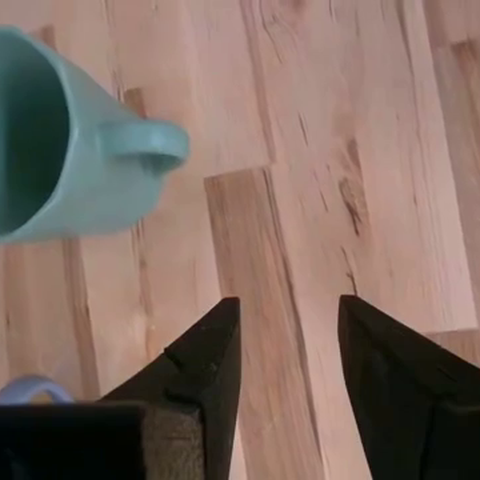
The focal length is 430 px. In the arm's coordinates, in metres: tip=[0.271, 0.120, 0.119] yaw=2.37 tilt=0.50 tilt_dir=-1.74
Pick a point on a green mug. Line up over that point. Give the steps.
Green mug: at (4, 134)
Spot straight below the gripper: (343, 286)
Error right in the image ≈ -0.164 m
Error up in the image ≈ 0.079 m
Image right, in the arm's axes = (cos(yaw), sin(yaw)) = (cos(2.37), sin(2.37)) = (-0.717, 0.697)
Image up, in the arm's axes = (-sin(yaw), cos(yaw)) = (-0.697, -0.717)
Move = error right × image right + error up × image up = -0.164 × (-0.717, 0.697) + 0.079 × (-0.697, -0.717) = (0.063, -0.171) m
Target = tip + move = (0.271, 0.120) + (0.063, -0.171) = (0.334, -0.051) m
Distance to move = √(0.063² + (-0.171)²) = 0.182 m
Lined up already (within 0.02 m)? 0.182 ≥ 0.02, so no
